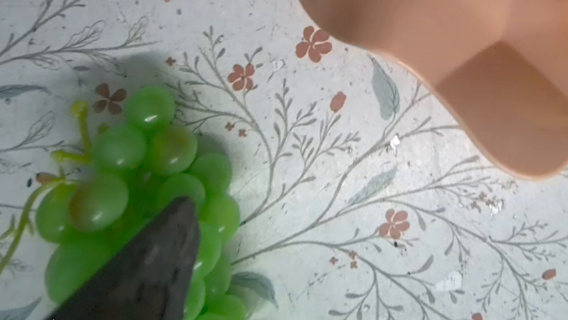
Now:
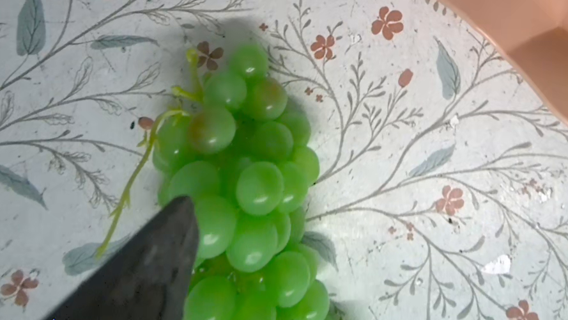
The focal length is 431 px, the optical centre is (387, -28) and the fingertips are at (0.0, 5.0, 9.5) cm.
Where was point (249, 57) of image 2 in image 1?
[149, 104]
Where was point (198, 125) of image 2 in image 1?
[81, 199]
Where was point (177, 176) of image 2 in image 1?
[64, 254]
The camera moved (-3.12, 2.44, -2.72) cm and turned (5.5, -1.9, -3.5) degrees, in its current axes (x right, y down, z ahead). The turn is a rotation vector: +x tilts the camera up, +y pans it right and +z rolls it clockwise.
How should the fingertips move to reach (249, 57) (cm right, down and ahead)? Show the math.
Match in image 1: (149, 104)
Lens distortion: small
Without the rotation = (149, 104) rotated by (-5.5, 1.9, 3.5) degrees = (151, 133)
Disparity in x = 151 - 249 = -98 px
Pixels from centre = 151 - 387 = -236 px
Depth = (focal length * move right - pixels from centre * move ahead) / disparity = (431 * (-3.12) - (-236) * (-2.72)) / (-98) = (-1344.72 - 641.92) / (-98) = -1986.64 / (-98) = 20.3 cm
Right of the camera: about -6.5 cm
Down from the camera: about 3.8 cm
From the fingertips = (right, down, depth) - fingertips = (-6.5, 3.8, 20.3) - (0.0, 5.0, 9.5) = (-6.5, -1.2, 10.8) cm
Would closing now pinch that exact spot? no
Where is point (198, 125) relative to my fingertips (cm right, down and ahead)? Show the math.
Match in image 1: (81, 199)
Lens distortion: small
Without the rotation = (81, 199) rotated by (-5.5, 1.9, 3.5) degrees = (71, 229)
Disparity in x = 71 - 198 = -127 px
Pixels from centre = 71 - 387 = -316 px
Depth = (focal length * move right - pixels from centre * move ahead) / disparity = (431 * (-3.12) - (-316) * (-2.72)) / (-127) = (-1344.72 - 859.52) / (-127) = -2204.24 / (-127) = 17.4 cm
Right of the camera: about -7.6 cm
Down from the camera: about 5.8 cm
From the fingertips = (right, down, depth) - fingertips = (-7.6, 5.8, 17.4) - (0.0, 5.0, 9.5) = (-7.6, 0.8, 7.9) cm
Would closing now pinch that exact spot? no
